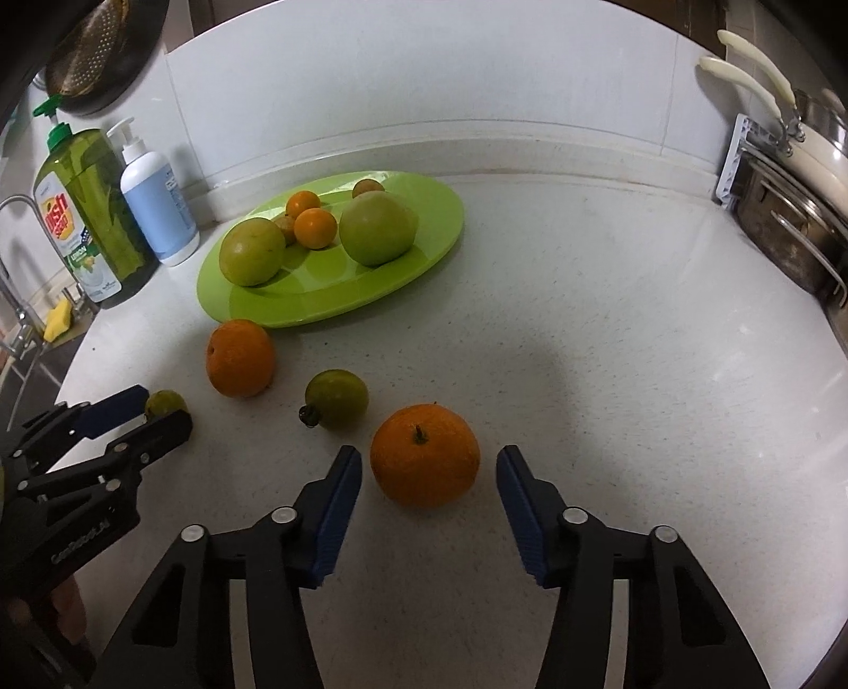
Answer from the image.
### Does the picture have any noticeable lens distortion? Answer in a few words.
Yes, wide-angle fisheye curving

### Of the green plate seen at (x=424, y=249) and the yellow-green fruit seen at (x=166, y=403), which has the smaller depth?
When the green plate seen at (x=424, y=249) and the yellow-green fruit seen at (x=166, y=403) are compared by distance to the camera, the closer is the yellow-green fruit.

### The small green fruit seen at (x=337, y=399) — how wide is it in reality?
For the small green fruit seen at (x=337, y=399), the width is 2.4 centimetres.

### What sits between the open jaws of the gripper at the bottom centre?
An orange citrus fruit sits between the open jaws.

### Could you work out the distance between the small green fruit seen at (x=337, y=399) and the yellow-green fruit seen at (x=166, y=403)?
distance from the small green fruit seen at (x=337, y=399) to the yellow-green fruit seen at (x=166, y=403) is roughly 10.7 centimetres

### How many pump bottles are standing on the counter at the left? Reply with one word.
Two

